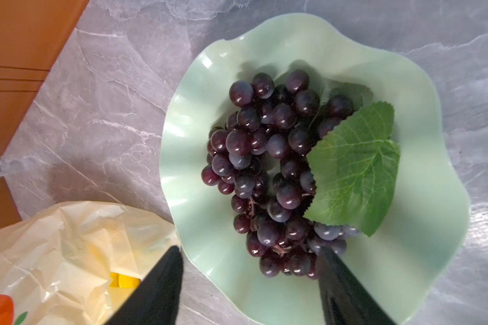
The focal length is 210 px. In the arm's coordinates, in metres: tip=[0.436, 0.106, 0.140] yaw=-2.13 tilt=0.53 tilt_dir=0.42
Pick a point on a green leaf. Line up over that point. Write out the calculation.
Green leaf: at (20, 319)
Going straight down, the gripper lands at: (298, 193)
Gap right in the image: about -0.304 m
Gap up in the image: about -0.180 m
Image right, in the arm's axes = (cos(yaw), sin(yaw)) = (cos(-2.13), sin(-2.13)) = (-0.531, -0.848)
Image up, in the arm's axes = (-sin(yaw), cos(yaw)) = (0.848, -0.531)
Move = gap right * image right + gap up * image up = -0.304 * (-0.531, -0.848) + (-0.180) * (0.848, -0.531) = (0.009, 0.353) m
Goal = tip + move = (0.436, 0.106) + (0.009, 0.353) = (0.445, 0.459) m
Length of the move = sqrt(0.009^2 + 0.353^2) = 0.353 m
Lined up before moving (within 0.02 m)? 0.353 >= 0.02, so no
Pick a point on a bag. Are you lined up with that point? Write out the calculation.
Bag: at (56, 254)
Going straight down, the gripper lands at: (298, 193)
Gap right in the image: about -0.301 m
Gap up in the image: about -0.125 m
Image right, in the arm's axes = (cos(yaw), sin(yaw)) = (cos(-2.13), sin(-2.13)) = (-0.531, -0.848)
Image up, in the arm's axes = (-sin(yaw), cos(yaw)) = (0.848, -0.531)
Move = gap right * image right + gap up * image up = -0.301 * (-0.531, -0.848) + (-0.125) * (0.848, -0.531) = (0.054, 0.322) m
Goal = tip + move = (0.436, 0.106) + (0.054, 0.322) = (0.490, 0.428) m
Length of the move = sqrt(0.054^2 + 0.322^2) = 0.326 m
Lined up (within 0.02 m)? 0.326 >= 0.02, so no
